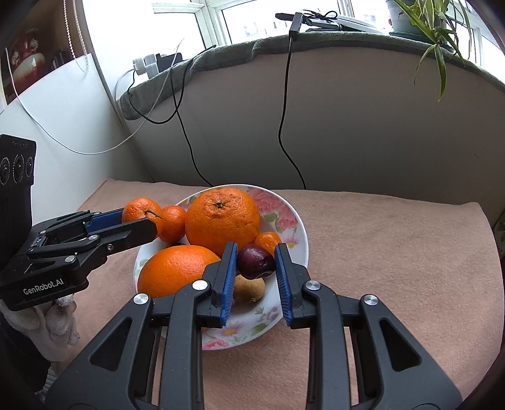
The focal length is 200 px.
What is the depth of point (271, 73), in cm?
26.4
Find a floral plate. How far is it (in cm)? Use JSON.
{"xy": [249, 320], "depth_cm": 12.4}
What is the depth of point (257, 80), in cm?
28.0
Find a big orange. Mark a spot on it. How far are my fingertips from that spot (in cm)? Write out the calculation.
Where the fingertips would meet: pixel (255, 253), depth ≈ 12.9 cm
Big orange: pixel (223, 214), depth ≈ 16.0 cm
Forward = object depth - fingertip depth = 16.0 - 12.9 = 3.1 cm
Right of the fingertips ≈ -2.6 cm
Down from the fingertips ≈ -2.4 cm
Distance = √(forward² + right² + down²) = √(3.1² + (-2.6)² + (-2.4)²) = 4.7 cm
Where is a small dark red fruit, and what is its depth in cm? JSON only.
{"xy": [255, 262], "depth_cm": 10.8}
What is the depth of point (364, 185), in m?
0.348
